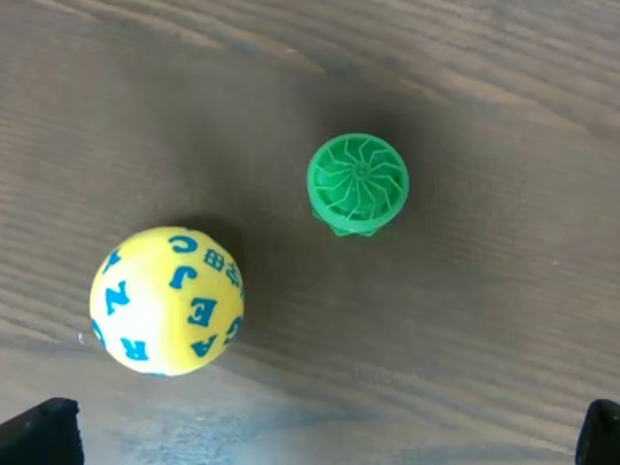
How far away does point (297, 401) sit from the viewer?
260 millimetres

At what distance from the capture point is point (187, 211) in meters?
0.282

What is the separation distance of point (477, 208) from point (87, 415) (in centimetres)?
23.0

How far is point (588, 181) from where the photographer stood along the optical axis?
11.80 inches

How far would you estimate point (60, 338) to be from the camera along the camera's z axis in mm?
262

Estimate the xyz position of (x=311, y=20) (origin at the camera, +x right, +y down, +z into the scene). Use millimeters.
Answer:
(1, -128, 316)

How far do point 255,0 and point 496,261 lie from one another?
209mm

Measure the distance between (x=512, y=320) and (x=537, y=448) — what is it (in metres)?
0.065

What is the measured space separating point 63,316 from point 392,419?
0.173m

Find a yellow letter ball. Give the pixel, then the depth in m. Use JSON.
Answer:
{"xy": [168, 300], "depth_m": 0.206}

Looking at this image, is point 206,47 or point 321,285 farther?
point 206,47

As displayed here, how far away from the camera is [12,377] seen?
0.838ft

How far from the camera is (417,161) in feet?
0.974

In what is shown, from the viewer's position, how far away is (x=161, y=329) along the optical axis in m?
0.206

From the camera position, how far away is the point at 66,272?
27.0 cm

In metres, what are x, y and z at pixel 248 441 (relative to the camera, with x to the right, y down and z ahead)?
(-0.030, 0.102, 0.254)

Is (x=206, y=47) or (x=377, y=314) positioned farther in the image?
(x=206, y=47)

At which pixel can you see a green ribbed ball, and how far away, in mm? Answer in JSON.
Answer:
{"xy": [358, 182], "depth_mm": 261}
